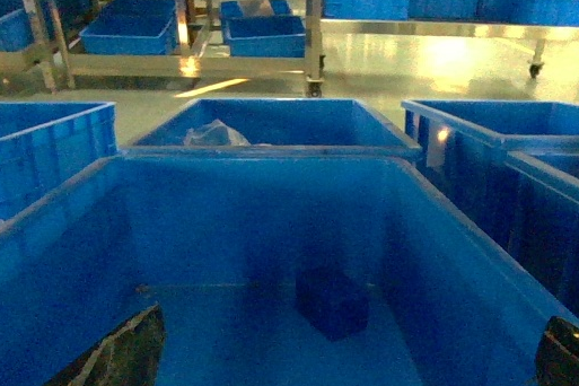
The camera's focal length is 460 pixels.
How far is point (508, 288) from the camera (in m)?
0.24
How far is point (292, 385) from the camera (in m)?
0.40
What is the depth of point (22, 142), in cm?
59.5
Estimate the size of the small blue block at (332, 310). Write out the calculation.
Real span ≈ 7.9 cm
Edges: (332, 266), (332, 340)
Span in pixels = 340 - 266 = 74 px
